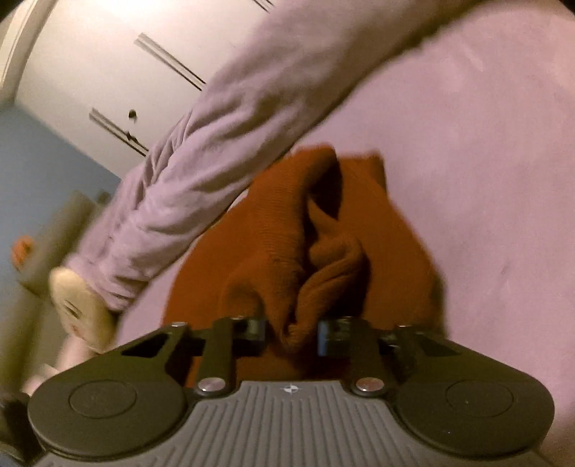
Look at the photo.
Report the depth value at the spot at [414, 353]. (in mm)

Approx. 67 mm.

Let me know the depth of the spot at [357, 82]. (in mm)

Approx. 318 mm.

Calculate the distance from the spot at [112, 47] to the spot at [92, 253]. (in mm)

Approx. 1762 mm.

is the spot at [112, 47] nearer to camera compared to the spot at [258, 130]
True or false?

False.

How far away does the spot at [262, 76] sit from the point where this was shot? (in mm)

Approx. 325 mm.

